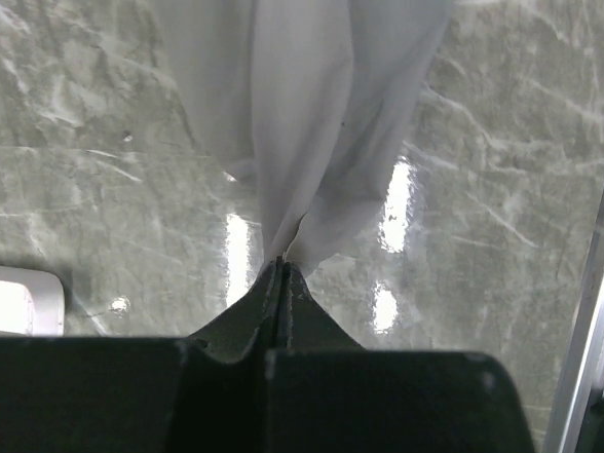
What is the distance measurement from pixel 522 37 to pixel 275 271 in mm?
171

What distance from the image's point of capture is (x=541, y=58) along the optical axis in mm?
198

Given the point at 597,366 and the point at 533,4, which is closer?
the point at 533,4

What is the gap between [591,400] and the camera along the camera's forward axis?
0.245 m

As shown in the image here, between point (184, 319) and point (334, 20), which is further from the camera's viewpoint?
point (184, 319)

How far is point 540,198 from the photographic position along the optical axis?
216mm

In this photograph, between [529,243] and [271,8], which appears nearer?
[271,8]

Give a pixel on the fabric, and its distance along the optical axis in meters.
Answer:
(313, 99), 0.197 meters

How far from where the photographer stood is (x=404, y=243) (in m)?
0.222

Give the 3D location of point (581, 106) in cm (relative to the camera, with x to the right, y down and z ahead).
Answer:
(14.3, -6.2, 20.4)

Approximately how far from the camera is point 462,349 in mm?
238

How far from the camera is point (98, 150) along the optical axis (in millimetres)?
209

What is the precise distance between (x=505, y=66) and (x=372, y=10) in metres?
0.073

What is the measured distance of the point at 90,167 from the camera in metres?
0.211

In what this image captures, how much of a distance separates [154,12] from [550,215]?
230 millimetres

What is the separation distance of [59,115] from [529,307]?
0.913 feet

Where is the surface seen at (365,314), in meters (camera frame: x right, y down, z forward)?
(0.036, 0.051, 0.232)

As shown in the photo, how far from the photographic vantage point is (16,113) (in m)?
0.204
